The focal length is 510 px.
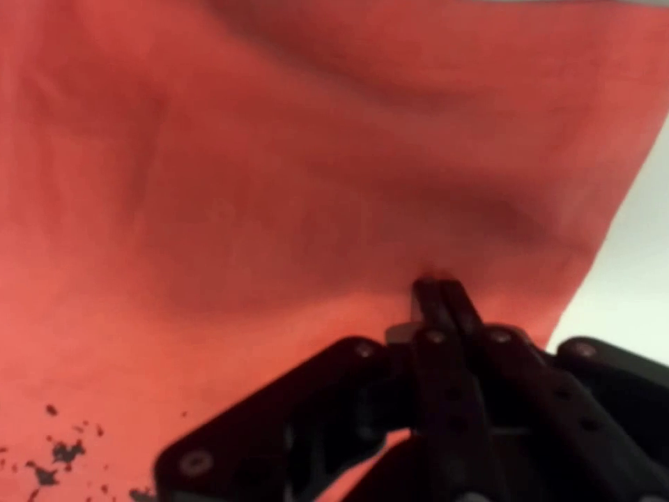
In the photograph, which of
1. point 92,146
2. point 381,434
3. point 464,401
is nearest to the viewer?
point 464,401

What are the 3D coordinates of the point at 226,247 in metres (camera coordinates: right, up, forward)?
(-0.034, 0.001, 0.162)

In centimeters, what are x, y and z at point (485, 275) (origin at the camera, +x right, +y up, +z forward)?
(5.0, -0.8, 16.8)

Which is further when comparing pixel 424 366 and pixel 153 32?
pixel 153 32

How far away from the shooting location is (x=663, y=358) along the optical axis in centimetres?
18.5

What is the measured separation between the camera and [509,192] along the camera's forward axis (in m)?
0.16

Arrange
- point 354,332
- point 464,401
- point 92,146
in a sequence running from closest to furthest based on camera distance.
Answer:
point 464,401 → point 92,146 → point 354,332

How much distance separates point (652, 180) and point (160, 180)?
154 mm

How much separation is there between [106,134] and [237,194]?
4.0 centimetres

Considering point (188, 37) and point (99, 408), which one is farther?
point (99, 408)

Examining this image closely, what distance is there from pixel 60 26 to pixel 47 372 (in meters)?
0.11

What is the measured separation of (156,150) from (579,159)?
128mm

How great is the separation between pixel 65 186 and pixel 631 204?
0.578 feet

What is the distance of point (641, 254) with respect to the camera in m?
0.17

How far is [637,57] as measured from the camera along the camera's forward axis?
0.482ft

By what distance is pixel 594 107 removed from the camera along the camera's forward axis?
152mm

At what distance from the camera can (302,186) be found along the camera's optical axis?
0.515 ft

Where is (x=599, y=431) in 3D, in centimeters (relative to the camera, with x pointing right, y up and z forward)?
(4.5, -3.1, 8.6)

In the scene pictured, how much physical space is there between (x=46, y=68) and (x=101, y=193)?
0.04 metres

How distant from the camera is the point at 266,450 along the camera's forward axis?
9.0 cm

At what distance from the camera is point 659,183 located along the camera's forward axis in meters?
0.16

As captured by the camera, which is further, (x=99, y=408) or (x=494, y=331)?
(x=99, y=408)

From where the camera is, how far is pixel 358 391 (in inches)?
4.40
